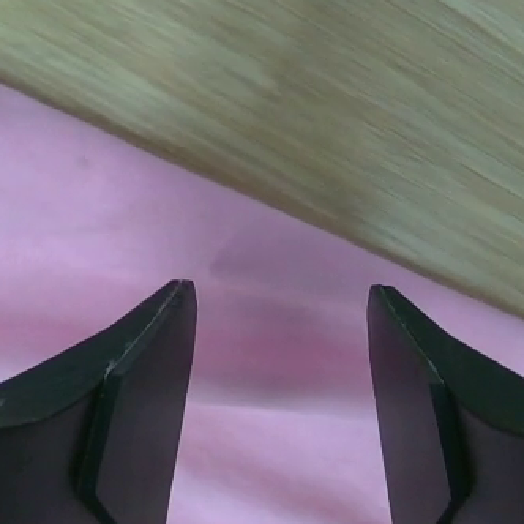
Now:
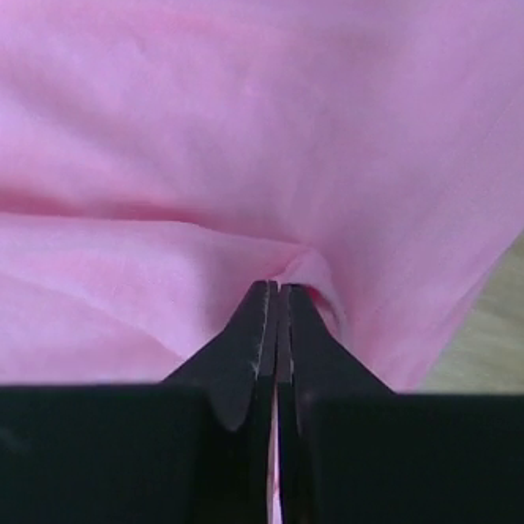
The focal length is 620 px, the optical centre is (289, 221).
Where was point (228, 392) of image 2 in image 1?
on the gripper
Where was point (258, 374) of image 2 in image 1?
on the gripper
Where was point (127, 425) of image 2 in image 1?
on the gripper
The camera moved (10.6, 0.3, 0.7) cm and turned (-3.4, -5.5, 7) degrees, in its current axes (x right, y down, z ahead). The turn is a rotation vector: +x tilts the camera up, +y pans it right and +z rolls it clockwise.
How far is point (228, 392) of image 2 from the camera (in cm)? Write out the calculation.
Match in image 1: it moves with the camera, so can't triangulate
Estimated depth ≈ 8.1 cm
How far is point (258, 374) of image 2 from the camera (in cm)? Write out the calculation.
Match in image 1: it moves with the camera, so can't triangulate
Estimated depth ≈ 8.8 cm
